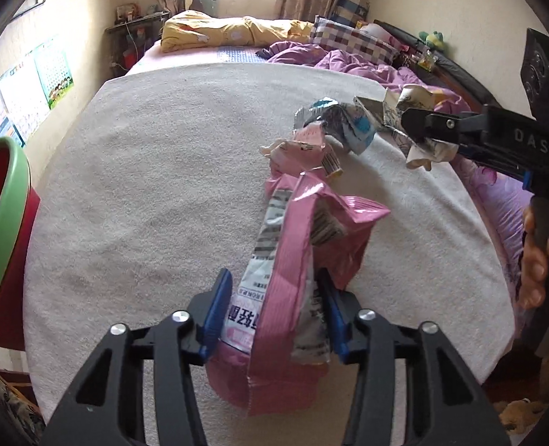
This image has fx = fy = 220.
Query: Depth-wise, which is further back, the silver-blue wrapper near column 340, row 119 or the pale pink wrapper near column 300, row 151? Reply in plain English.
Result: Comparing the pale pink wrapper near column 300, row 151 and the silver-blue wrapper near column 340, row 119, the more distant object is the silver-blue wrapper.
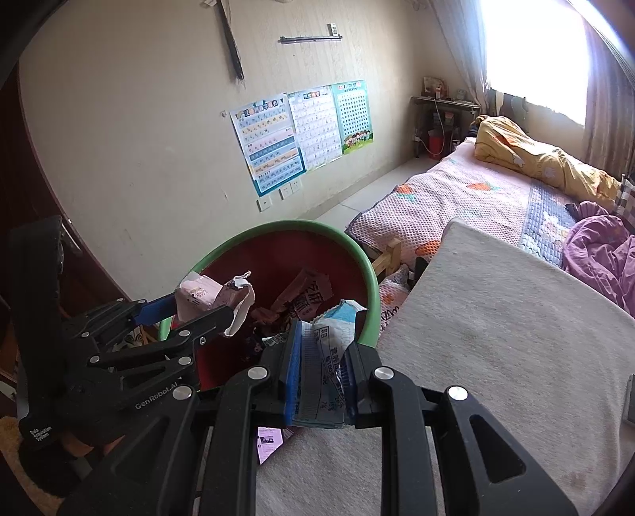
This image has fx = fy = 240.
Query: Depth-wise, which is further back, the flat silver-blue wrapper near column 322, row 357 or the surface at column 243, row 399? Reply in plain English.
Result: Comparing the surface at column 243, row 399 and the flat silver-blue wrapper near column 322, row 357, the more distant object is the flat silver-blue wrapper near column 322, row 357.
